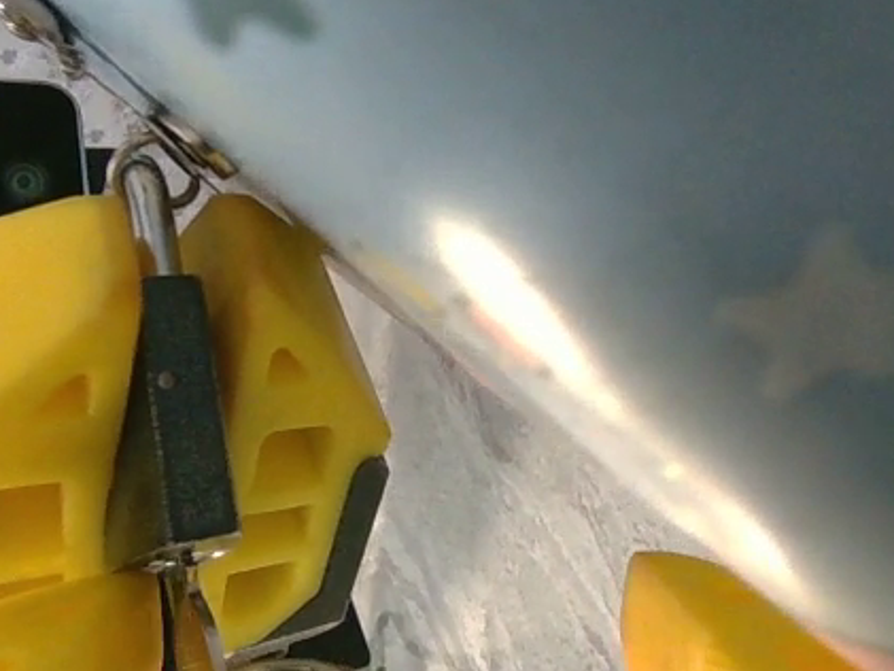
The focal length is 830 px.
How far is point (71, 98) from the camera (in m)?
0.175
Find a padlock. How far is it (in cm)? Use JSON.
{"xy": [173, 517], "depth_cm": 8.0}
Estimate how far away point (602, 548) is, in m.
0.218
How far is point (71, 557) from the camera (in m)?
0.090
